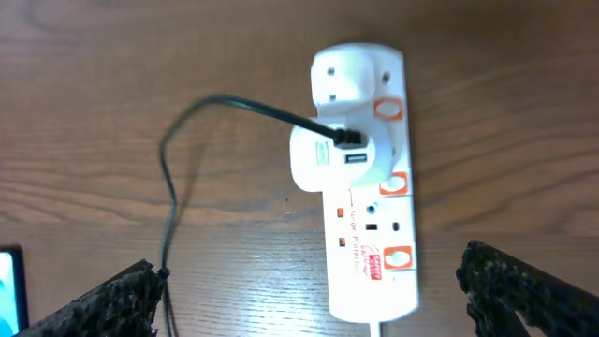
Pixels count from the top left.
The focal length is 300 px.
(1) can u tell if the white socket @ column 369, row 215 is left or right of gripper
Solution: right
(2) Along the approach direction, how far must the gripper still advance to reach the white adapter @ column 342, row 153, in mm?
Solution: 111 mm
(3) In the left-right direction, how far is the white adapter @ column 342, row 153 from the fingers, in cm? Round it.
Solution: 3 cm right
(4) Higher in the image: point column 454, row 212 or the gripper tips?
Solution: point column 454, row 212
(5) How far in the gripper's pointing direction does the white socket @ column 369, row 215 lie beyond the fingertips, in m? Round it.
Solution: 0.12 m
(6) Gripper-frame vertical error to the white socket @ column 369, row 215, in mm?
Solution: 55 mm down
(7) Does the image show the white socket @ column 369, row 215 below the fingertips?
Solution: no
